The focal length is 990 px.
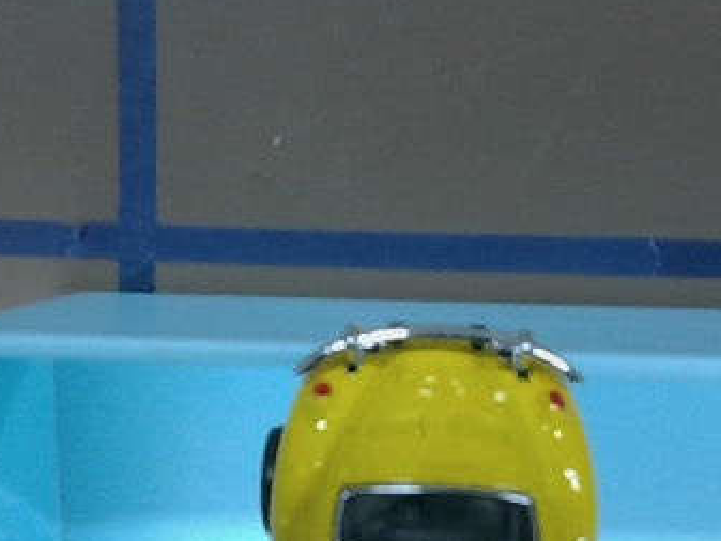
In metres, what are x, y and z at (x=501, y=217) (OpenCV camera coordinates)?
(0.037, -0.014, 0.261)

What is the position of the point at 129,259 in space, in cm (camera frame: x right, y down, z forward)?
(-6.2, -0.3, 26.6)

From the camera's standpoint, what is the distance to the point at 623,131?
0.845ft

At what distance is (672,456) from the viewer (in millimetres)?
263

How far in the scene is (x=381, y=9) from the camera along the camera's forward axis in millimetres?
256

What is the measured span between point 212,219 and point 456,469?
0.14 metres

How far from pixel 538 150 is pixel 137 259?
4.32 inches

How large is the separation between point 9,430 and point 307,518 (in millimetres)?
132

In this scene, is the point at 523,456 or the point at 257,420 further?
the point at 257,420

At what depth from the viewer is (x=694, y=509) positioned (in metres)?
0.26

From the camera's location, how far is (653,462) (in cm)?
26.3

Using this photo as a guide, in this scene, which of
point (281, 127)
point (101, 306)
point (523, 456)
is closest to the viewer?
point (523, 456)

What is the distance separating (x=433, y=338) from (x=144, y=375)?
138 mm

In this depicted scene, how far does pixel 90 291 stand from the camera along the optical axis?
0.27 meters

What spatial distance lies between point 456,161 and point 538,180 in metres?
0.02

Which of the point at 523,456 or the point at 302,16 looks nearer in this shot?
the point at 523,456

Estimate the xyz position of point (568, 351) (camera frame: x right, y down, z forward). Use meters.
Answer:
(0.038, 0.015, 0.179)

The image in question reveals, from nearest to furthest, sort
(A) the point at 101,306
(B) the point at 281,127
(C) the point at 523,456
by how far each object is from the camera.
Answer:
(C) the point at 523,456
(A) the point at 101,306
(B) the point at 281,127

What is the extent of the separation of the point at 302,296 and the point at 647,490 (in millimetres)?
107

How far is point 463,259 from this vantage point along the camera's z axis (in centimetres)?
26.3

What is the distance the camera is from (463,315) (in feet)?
0.84

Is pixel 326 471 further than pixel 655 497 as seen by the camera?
No

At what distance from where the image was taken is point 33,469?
25.7cm
